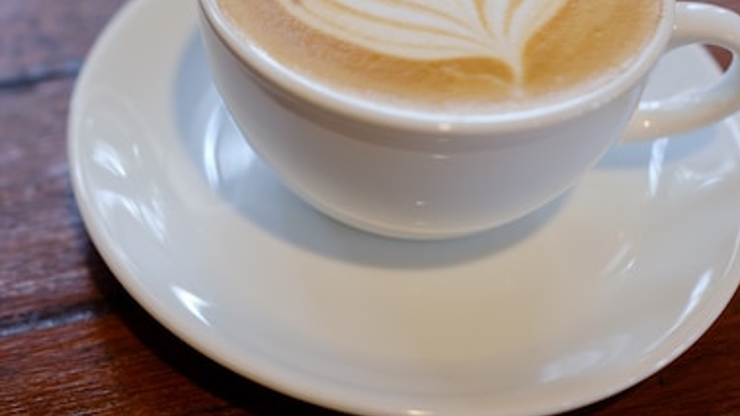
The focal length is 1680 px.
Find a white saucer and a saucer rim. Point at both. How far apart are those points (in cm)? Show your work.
White saucer: pixel (385, 290), depth ≈ 37.2 cm
Saucer rim: pixel (313, 385), depth ≈ 34.1 cm
Gap in the image plane ≈ 2.3 cm
Depth gap = 37.2 - 34.1 = 3.1 cm
Distance = sqrt(gap in the image plane^2 + depth gap^2) = sqrt(2.3^2 + 3.1^2) = 3.9 cm
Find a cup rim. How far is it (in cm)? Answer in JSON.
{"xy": [405, 116], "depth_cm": 33.9}
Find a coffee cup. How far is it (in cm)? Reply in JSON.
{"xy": [444, 28], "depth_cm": 36.5}
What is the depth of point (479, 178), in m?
0.35
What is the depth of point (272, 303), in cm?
36.6
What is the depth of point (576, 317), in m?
0.36
